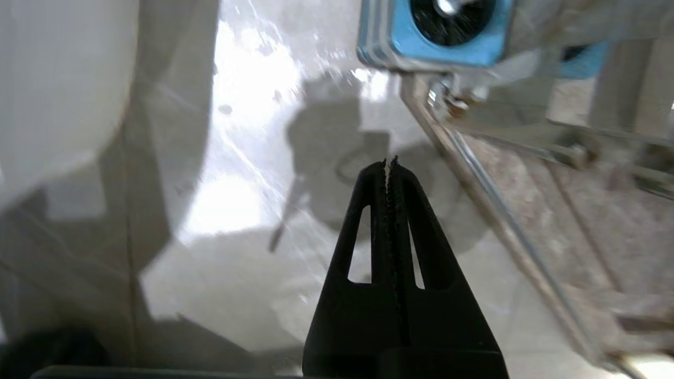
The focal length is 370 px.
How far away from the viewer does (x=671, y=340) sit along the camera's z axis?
0.634 m

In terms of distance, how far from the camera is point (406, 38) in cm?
30.4

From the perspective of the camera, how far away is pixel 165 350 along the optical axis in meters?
0.544

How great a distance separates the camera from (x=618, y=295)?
604mm

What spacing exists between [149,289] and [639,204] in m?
0.759

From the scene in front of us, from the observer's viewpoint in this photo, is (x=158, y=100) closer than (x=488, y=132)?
No

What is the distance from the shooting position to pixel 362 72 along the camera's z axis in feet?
1.557

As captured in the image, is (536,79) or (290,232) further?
(290,232)

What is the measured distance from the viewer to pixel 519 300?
0.615 meters

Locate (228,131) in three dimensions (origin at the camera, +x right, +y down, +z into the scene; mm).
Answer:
(-136, -73, 467)

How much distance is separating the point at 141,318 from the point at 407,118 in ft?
1.538

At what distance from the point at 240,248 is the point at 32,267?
26.3 cm

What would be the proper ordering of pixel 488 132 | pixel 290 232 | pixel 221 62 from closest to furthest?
pixel 488 132 → pixel 221 62 → pixel 290 232

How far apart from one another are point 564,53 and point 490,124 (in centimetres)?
10.5

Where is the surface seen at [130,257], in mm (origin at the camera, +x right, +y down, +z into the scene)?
(-277, 92, 498)

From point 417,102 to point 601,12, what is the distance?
0.240 metres

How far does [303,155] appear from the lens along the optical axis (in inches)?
19.38

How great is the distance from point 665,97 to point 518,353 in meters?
0.584

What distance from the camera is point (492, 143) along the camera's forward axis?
0.488 metres

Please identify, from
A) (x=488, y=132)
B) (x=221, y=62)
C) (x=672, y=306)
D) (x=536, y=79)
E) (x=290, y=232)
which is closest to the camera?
(x=536, y=79)

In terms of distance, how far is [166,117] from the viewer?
45.0 centimetres

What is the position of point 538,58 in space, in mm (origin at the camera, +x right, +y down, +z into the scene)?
(159, -103, 284)

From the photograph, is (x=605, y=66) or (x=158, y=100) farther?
(x=158, y=100)
